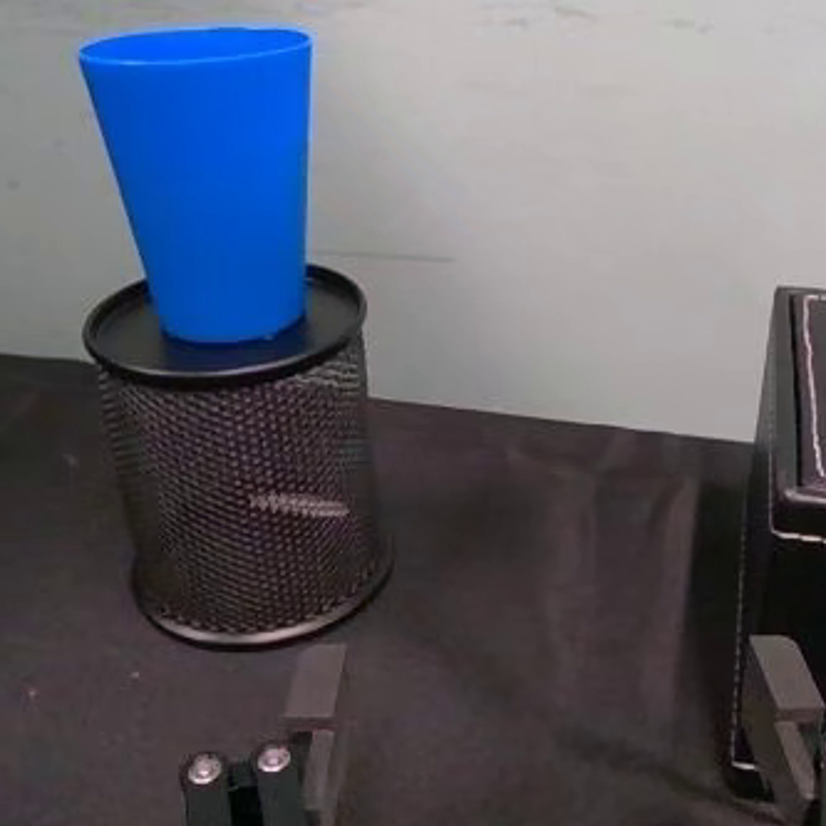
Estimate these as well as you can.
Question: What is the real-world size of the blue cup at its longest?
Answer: Approx. 0.095 m

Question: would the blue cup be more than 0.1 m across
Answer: No

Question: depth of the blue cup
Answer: Approx. 0.246 m

